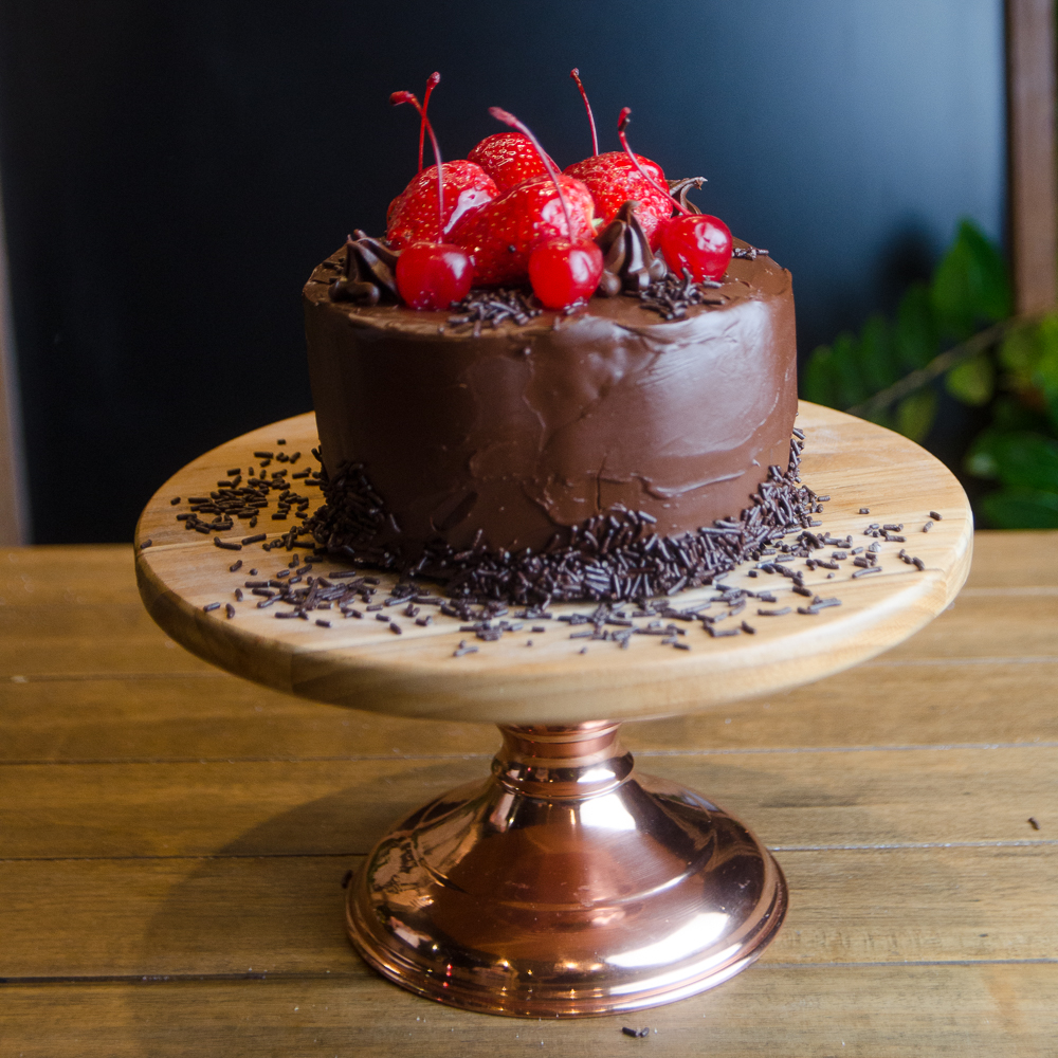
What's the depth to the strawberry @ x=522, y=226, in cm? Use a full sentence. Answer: The camera depth at the strawberry @ x=522, y=226 is 58.1cm.
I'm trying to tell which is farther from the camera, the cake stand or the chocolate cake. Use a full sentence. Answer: Between the cake stand and the chocolate cake, the object deeper in the scene is the cake stand.
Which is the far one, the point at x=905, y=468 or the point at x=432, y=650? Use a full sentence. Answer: Between the point at x=905, y=468 and the point at x=432, y=650, the greater distance from the camera belongs to the point at x=905, y=468.
